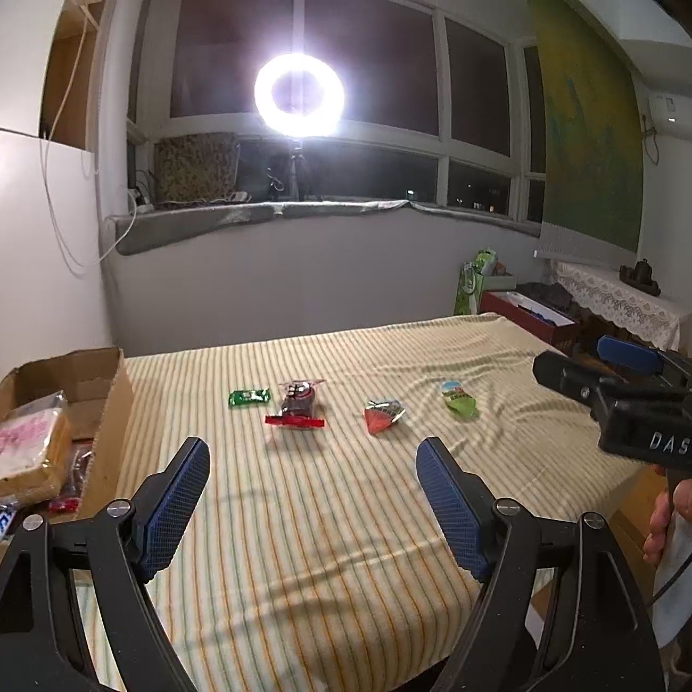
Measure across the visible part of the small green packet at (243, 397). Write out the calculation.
Actual span ≈ 4.8 cm
Endpoints: (228, 399), (271, 395)
Span in pixels = √((271 − 228)² + (399 − 395)²) = 43 px
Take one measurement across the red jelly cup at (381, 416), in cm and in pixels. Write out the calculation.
Actual span ≈ 3.8 cm
Endpoints: (364, 417), (402, 416)
Span in pixels = √((402 − 364)² + (417 − 416)²) = 38 px
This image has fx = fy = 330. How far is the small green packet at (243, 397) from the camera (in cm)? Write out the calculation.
Depth = focal length × actual span / span in pixels = 330 × 4.8 / 43 = 36.8 cm
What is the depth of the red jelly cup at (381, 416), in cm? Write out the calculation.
Depth = focal length × actual span / span in pixels = 330 × 3.8 / 38 = 33.0 cm
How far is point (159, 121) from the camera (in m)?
1.09
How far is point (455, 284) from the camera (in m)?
1.05
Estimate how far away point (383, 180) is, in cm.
156.4
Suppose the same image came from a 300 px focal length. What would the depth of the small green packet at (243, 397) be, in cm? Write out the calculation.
Depth = focal length × actual span / span in pixels = 300 × 4.8 / 43 = 33.5 cm
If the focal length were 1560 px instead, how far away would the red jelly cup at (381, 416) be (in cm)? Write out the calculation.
Depth = focal length × actual span / span in pixels = 1560 × 3.8 / 38 = 156.0 cm
